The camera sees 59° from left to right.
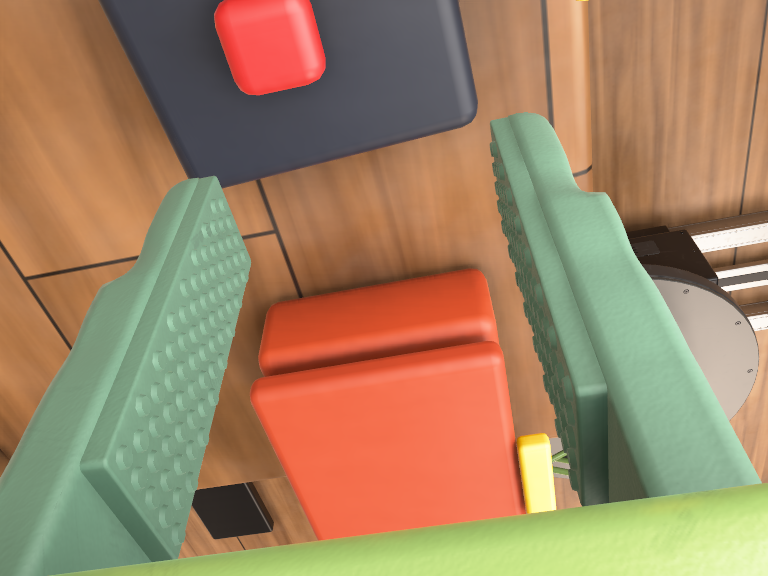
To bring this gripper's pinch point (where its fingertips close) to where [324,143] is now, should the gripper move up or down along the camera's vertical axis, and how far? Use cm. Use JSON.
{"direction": "up", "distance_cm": 3.1}

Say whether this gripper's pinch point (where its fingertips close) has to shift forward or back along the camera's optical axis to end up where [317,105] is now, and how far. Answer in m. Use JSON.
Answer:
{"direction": "forward", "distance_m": 0.107}

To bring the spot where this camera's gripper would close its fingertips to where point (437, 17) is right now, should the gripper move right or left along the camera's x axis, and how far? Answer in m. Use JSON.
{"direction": "right", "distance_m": 0.023}

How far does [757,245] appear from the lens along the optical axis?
4.274 feet

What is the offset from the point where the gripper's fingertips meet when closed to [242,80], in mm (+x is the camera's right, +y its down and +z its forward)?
(-42, -44, 79)

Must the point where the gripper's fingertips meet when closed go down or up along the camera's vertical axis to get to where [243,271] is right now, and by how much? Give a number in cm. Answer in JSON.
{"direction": "down", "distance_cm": 2.1}

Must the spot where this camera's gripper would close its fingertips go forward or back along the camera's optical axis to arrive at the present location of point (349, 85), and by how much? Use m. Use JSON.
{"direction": "forward", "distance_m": 0.103}

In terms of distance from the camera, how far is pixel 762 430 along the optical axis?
163.5 cm

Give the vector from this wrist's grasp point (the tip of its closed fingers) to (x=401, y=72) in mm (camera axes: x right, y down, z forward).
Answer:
(11, -53, 100)

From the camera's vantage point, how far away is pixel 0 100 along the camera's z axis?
30.0 centimetres

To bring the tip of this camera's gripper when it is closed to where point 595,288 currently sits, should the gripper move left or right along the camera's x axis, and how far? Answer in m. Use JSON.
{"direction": "right", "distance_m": 0.030}

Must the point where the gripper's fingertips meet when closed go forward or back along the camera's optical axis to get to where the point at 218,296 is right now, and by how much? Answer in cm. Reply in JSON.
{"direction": "back", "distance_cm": 2.3}

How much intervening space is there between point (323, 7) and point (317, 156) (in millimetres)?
56

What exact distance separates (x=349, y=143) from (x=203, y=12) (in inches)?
2.69

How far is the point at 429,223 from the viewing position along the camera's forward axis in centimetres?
34.3

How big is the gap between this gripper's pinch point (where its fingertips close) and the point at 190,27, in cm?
12.7

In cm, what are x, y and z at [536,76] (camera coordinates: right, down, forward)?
(6.7, -9.2, 29.7)

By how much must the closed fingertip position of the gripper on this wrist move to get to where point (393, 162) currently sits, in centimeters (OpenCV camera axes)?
(0.9, -3.5, 17.7)

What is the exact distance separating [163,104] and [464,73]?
0.111 metres

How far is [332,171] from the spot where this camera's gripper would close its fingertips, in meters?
0.184
